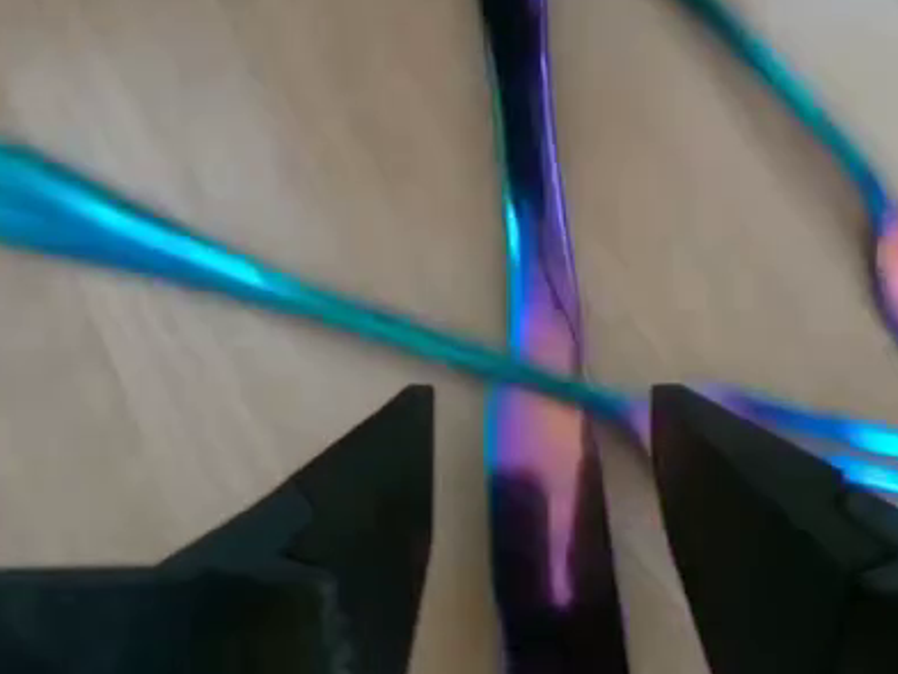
> How far is the knife at (x=528, y=170) displaced sideways from the gripper fingers, in centimetres?
Left 0.3 centimetres
> Checking: how far is the knife at (x=528, y=170) from my camera right now, in centimetres?
14.5 centimetres
> image from the wrist: is it up or down to get on the knife at (x=528, y=170)
Up
